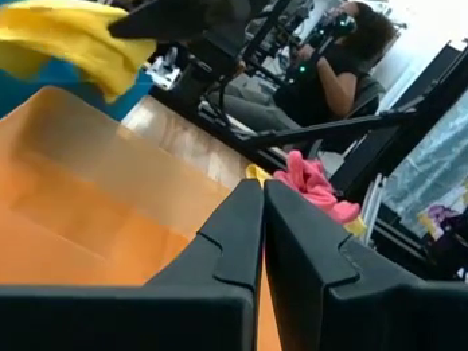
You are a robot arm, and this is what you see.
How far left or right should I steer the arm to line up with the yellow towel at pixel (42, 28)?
left by 18.1 centimetres
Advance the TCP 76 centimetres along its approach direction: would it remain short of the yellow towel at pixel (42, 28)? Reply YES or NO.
NO
